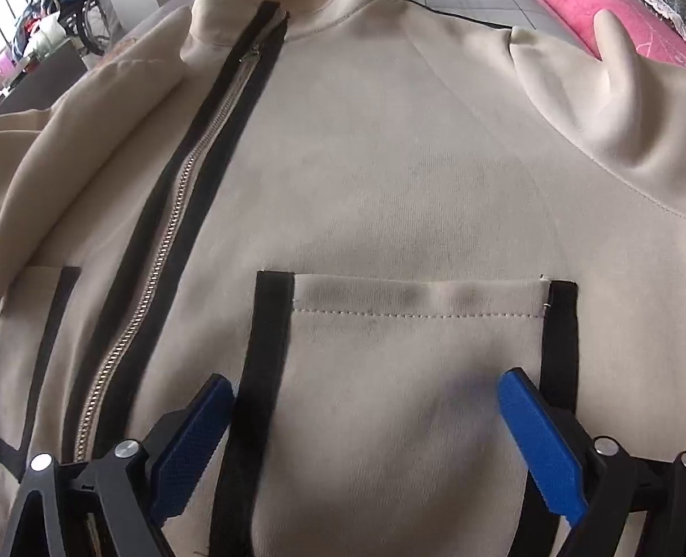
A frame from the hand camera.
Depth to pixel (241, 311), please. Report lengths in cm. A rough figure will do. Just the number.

13

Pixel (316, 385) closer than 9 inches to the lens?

yes

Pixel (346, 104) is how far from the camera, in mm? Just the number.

181

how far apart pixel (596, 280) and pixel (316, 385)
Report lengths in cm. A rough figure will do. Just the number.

12

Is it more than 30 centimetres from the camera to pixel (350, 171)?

no

